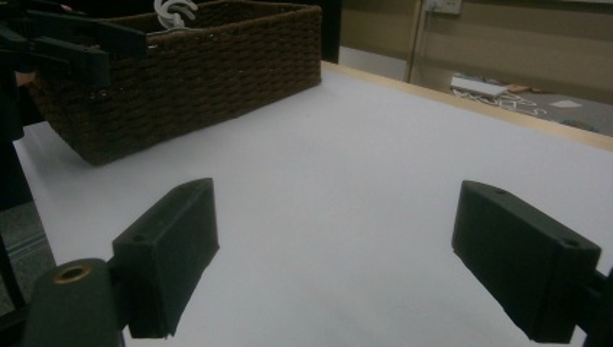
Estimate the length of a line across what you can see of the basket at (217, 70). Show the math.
Physical size ≈ 40.8 cm
Edges: (52, 128), (320, 19)
Size in pixels = √((320 − 52)² + (128 − 19)²) = 289 px
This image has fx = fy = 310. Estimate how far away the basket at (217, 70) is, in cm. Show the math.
Depth = focal length × physical size / size in pixels = 310 × 40.8 / 289 = 43.8 cm
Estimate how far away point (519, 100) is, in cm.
212.9
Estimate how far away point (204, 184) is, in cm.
9.6
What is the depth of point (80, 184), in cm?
33.1
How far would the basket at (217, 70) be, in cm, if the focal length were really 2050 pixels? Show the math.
Depth = focal length × physical size / size in pixels = 2050 × 40.8 / 289 = 289.4 cm
